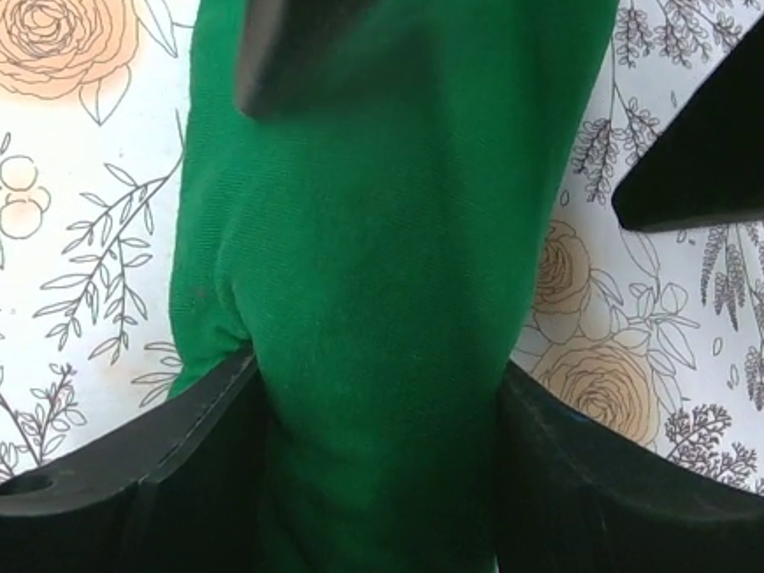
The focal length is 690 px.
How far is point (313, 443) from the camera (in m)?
0.114
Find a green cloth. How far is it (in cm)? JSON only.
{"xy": [360, 234], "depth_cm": 10.9}
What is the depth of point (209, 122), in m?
0.130
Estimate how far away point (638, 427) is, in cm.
19.4
